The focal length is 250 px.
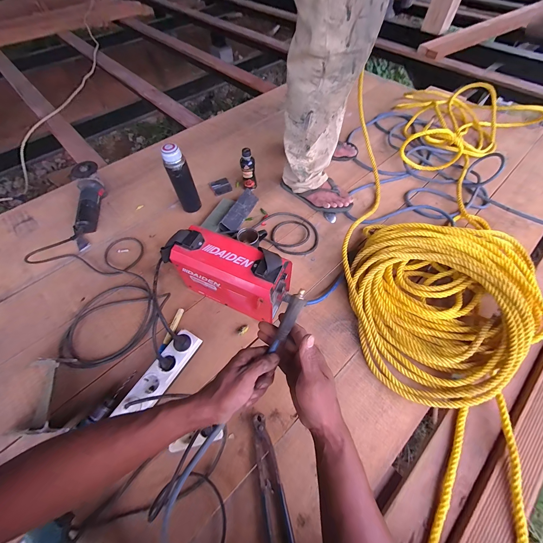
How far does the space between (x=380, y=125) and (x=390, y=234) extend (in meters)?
0.697

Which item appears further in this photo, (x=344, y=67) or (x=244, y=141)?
(x=244, y=141)

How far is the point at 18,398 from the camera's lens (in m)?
0.559

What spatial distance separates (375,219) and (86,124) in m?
1.640

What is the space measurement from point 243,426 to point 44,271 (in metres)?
0.733

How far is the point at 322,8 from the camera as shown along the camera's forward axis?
0.497 m

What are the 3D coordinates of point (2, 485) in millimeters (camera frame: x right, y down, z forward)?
(-274, 218, 251)

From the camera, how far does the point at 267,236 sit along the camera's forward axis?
31.09 inches

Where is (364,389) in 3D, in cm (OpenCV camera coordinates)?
(21.3, 27.1, 56.6)

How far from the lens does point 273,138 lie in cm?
112.8

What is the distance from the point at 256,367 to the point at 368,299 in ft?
1.366

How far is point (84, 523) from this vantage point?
1.469 feet

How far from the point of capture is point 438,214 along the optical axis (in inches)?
32.36

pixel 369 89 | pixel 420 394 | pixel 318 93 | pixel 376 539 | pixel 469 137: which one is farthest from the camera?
pixel 369 89

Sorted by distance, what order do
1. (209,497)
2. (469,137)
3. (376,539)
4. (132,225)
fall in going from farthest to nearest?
1. (469,137)
2. (132,225)
3. (209,497)
4. (376,539)

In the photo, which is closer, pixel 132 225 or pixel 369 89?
pixel 132 225

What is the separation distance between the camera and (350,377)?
0.580 meters

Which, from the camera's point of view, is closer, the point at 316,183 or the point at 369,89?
the point at 316,183

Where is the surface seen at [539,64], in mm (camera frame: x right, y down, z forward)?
(1556, -1201, 1431)

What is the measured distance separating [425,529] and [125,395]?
61.9 cm

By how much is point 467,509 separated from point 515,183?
104.5cm

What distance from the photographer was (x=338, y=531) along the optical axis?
28.8 cm

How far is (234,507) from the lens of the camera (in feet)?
1.534
